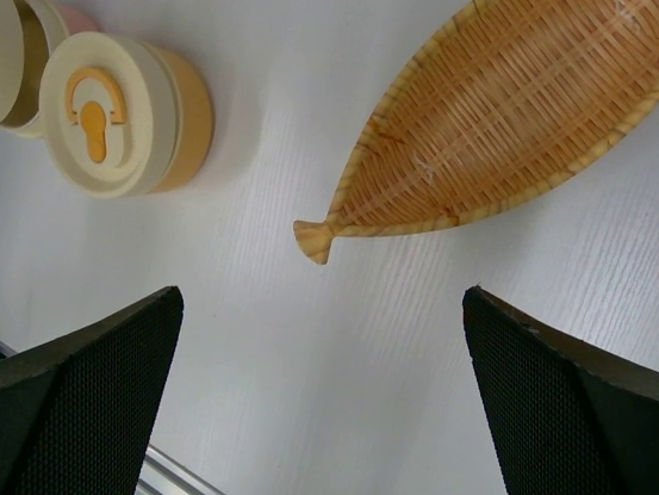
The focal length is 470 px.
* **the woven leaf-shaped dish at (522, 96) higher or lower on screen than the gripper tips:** Higher
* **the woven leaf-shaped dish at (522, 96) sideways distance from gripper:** Right 11.4 cm
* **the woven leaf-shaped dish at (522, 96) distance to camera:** 26.7 cm
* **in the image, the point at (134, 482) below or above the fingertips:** Below
